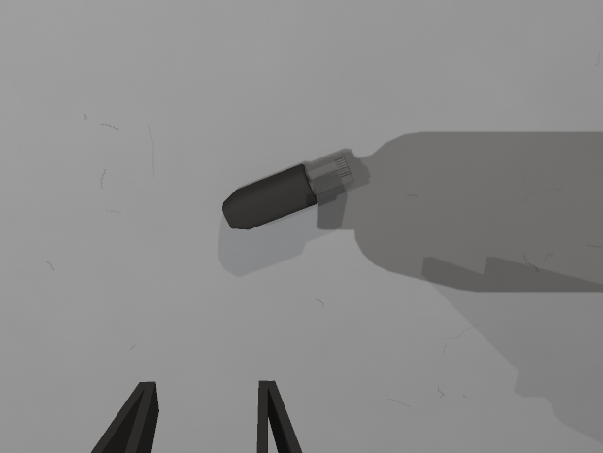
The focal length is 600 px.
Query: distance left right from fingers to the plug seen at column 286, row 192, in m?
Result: right 0.018 m
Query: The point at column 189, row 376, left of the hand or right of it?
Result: left
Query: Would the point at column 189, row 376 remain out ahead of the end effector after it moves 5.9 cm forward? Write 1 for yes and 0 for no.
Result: 1
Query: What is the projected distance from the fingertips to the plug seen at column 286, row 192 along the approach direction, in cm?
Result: around 10.5 cm
